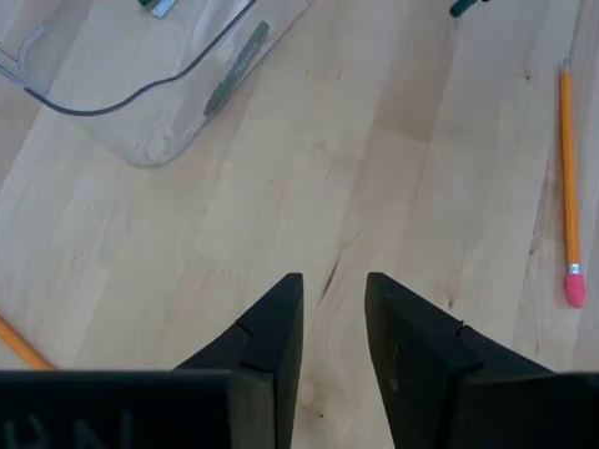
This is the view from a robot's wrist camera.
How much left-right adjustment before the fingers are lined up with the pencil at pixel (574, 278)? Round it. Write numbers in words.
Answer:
Nineteen centimetres right.
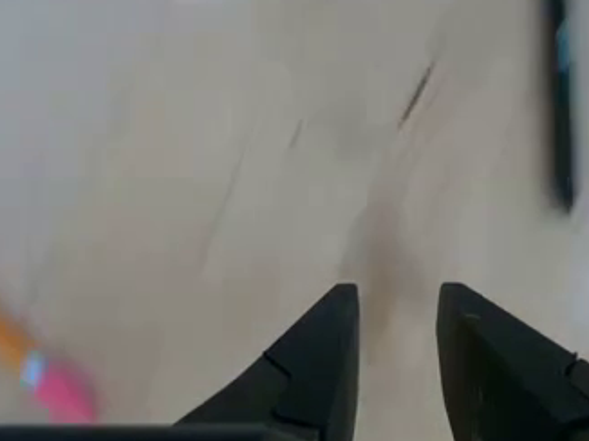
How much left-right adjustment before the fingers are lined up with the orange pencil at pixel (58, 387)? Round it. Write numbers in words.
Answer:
Ten centimetres left.
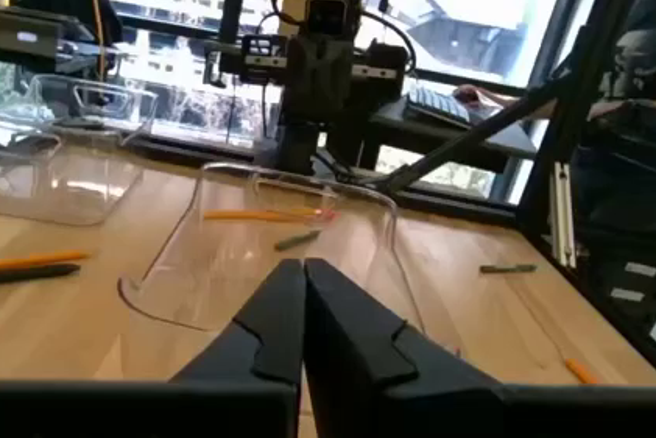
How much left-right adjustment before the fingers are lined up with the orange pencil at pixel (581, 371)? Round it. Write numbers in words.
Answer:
Twenty-six centimetres right.
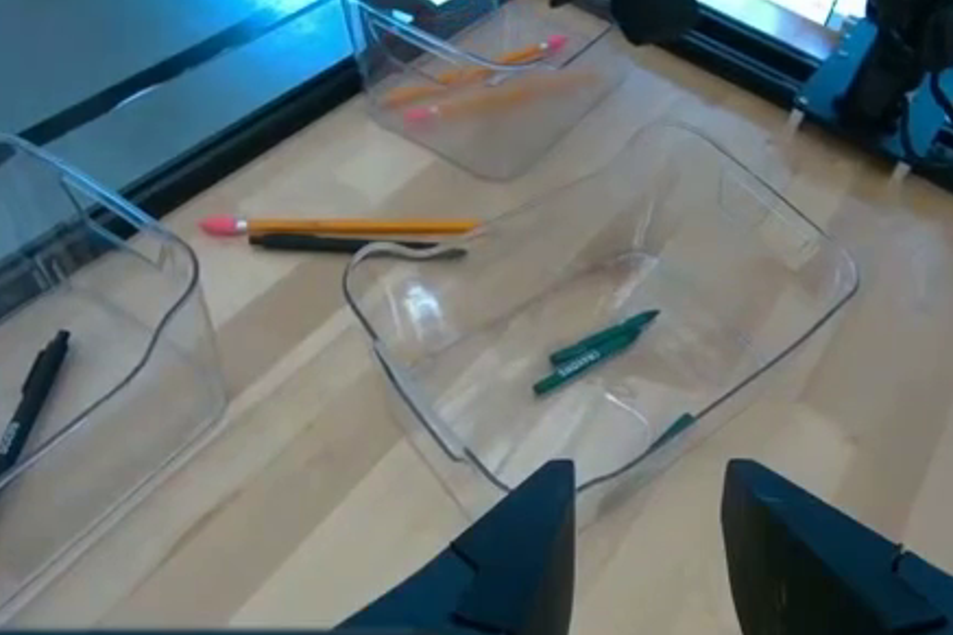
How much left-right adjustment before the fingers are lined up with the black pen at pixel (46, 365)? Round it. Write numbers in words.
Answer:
Thirty-two centimetres left.
